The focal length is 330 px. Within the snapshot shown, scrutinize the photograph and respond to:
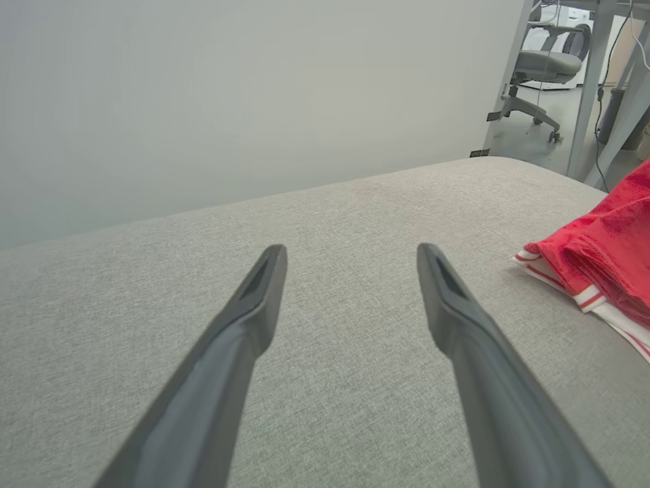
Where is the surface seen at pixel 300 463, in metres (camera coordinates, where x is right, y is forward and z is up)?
(-0.013, 0.170, -0.112)

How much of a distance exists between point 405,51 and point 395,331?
0.53 metres

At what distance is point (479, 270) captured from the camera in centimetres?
29.5

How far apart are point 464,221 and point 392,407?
0.24m

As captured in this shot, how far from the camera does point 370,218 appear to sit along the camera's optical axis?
368 millimetres

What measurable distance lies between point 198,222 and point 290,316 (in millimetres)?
181

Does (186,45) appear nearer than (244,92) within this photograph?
Yes

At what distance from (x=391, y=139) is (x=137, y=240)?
49.8 cm

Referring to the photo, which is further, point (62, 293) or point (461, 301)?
point (62, 293)

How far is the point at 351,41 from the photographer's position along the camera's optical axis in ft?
1.66

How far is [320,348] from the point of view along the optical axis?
22.4 cm

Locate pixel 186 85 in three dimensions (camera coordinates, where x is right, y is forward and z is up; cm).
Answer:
(-18.6, 44.0, 21.4)

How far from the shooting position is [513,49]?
2.244 ft

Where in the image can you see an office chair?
(546,64)

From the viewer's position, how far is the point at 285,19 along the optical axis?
448mm

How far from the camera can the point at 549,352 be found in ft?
0.75

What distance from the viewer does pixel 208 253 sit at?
309 millimetres
